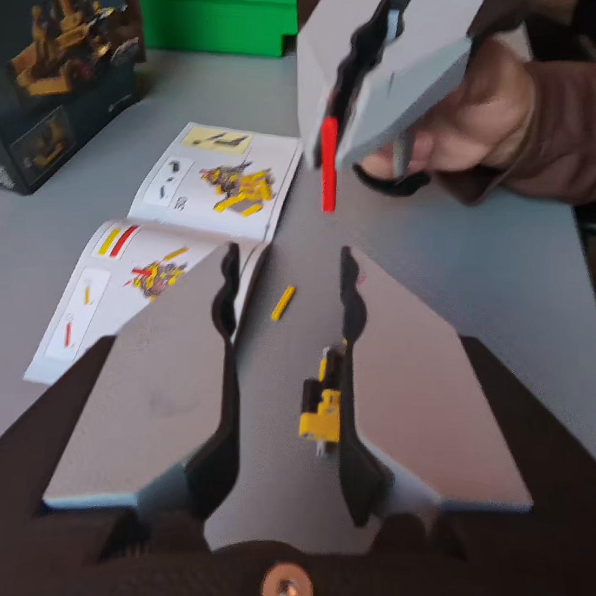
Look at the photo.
(1) In this image, which is closer: the red axle @ (328, 162) or the black Lego box @ (9, 61)? Answer in a sentence.
Solution: In the comparison between the red axle @ (328, 162) and the black Lego box @ (9, 61), the closer to the camera is the red axle.
(2) What's the camera's distance to the partly built yellow model @ (321, 401)? Answer in a sentence.
Solution: From where the picture was taken, the partly built yellow model @ (321, 401) is about 18.9 cm away.
(3) Of the open instruction booklet @ (200, 218) and pixel (311, 470), which one is farther from the camera? Answer in a sentence.
Solution: As for pixel (311, 470) and the open instruction booklet @ (200, 218), the farther away is the open instruction booklet @ (200, 218).
